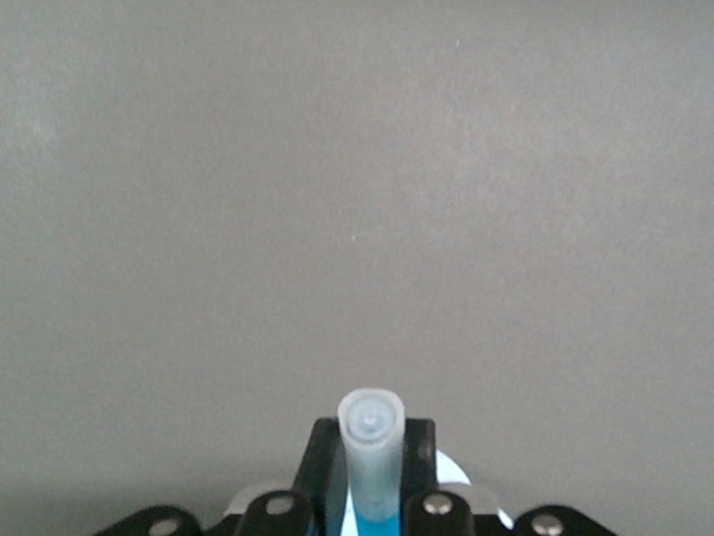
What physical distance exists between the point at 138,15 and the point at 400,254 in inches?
7.07

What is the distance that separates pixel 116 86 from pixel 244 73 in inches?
2.49

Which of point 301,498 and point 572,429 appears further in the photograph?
point 572,429

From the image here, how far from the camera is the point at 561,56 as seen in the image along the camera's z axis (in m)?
0.333

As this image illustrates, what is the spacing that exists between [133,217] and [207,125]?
0.058 meters

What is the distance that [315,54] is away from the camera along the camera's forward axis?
331mm

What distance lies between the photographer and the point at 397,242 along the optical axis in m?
0.325

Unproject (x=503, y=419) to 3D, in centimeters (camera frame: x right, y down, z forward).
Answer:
(7.2, 7.4, 31.9)

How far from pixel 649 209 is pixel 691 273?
39 mm

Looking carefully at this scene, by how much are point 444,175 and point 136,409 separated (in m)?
0.187

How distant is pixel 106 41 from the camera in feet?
1.081

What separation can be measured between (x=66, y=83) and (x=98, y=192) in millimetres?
58

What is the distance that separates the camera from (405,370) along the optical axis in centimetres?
32.0

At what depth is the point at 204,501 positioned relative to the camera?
31.4 centimetres

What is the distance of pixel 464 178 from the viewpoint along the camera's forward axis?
0.328 m

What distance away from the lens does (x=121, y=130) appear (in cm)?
32.6

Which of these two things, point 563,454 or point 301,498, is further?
point 563,454

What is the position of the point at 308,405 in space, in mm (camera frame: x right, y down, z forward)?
(-23, 66, 318)

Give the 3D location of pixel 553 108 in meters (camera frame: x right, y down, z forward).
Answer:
(0.103, -0.084, 0.331)

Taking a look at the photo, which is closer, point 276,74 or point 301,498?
point 301,498

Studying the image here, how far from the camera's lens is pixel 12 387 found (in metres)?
0.317
